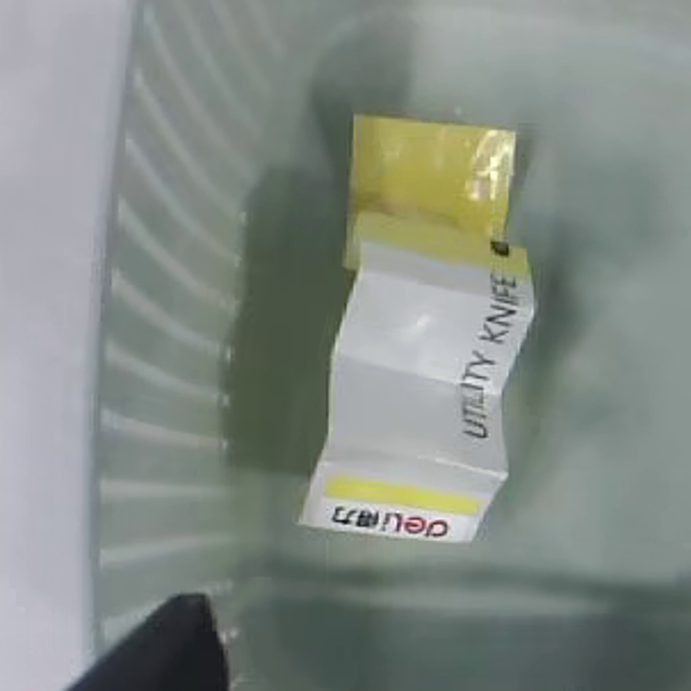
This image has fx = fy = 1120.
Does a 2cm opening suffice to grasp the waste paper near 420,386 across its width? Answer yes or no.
No.

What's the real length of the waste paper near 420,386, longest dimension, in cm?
About 9.3cm.

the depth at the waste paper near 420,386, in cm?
About 22.8cm.

